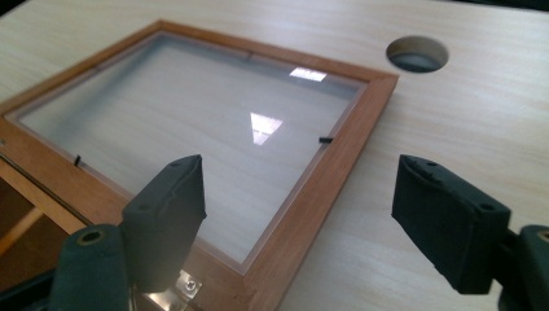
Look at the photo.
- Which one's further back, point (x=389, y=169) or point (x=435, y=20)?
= point (x=435, y=20)
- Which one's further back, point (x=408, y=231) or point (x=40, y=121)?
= point (x=40, y=121)
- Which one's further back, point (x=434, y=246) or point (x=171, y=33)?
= point (x=171, y=33)
